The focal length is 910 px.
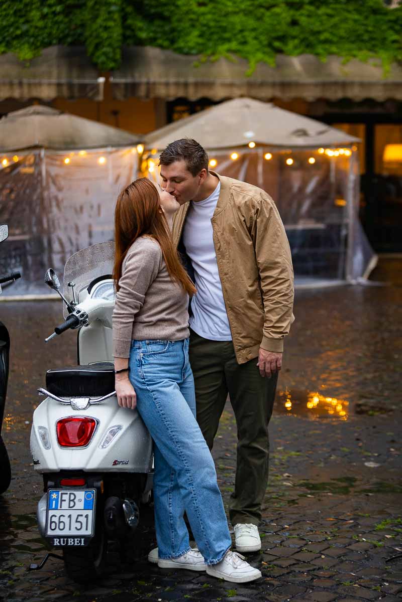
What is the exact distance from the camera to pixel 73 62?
1464 cm

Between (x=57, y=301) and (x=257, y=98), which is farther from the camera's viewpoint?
(x=257, y=98)

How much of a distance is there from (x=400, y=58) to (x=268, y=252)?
12907mm

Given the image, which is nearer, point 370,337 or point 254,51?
point 370,337

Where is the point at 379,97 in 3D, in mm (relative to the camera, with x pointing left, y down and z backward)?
(-3100, -3544, -15773)

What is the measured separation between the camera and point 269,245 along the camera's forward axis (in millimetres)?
4035

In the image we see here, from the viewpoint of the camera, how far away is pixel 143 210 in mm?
3711

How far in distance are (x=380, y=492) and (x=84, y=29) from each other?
1152 cm

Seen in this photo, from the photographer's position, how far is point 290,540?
4.34 m

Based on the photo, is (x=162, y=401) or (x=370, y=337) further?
(x=370, y=337)

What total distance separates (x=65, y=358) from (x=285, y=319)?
499cm

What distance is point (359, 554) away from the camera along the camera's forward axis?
4.15 m

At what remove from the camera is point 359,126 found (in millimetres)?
18312

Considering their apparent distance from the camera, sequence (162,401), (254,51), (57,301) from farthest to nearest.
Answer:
(254,51) > (57,301) > (162,401)

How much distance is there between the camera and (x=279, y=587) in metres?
3.78

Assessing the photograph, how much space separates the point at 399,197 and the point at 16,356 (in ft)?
37.4

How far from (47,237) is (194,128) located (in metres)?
2.63

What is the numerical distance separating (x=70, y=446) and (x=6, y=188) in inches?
387

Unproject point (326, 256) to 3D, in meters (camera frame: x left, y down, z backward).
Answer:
(-1.98, -0.71, -14.34)

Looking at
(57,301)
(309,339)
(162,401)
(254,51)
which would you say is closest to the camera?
(162,401)

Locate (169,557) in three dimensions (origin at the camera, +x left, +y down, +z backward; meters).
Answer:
(0.14, 1.11, -3.95)

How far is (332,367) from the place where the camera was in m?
8.39

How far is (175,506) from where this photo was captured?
155 inches
